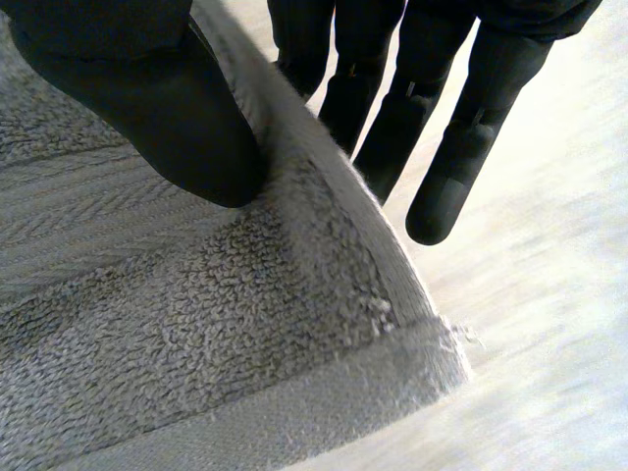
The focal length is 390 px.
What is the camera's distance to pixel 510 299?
0.598 m

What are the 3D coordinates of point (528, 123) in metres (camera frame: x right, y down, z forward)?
(0.356, -0.179, 0.627)

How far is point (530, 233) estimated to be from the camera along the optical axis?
613 millimetres

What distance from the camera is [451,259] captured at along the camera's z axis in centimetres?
58.3

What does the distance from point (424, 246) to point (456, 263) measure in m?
0.058

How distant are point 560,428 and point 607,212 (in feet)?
1.184

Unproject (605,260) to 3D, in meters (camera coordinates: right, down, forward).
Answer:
(0.492, 0.047, 0.638)

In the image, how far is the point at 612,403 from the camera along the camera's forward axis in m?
0.621

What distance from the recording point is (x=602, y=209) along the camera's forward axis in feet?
2.114

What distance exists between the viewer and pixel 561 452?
59.7cm

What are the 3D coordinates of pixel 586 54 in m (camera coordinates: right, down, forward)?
(0.473, -0.306, 0.657)

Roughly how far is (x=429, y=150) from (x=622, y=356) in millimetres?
472

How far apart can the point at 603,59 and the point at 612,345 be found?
19.20 inches

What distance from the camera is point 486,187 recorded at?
604mm

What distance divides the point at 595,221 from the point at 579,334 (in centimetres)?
18.9

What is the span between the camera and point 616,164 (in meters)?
0.656

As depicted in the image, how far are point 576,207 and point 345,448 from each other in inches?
20.82

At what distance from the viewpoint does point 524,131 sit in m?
0.624
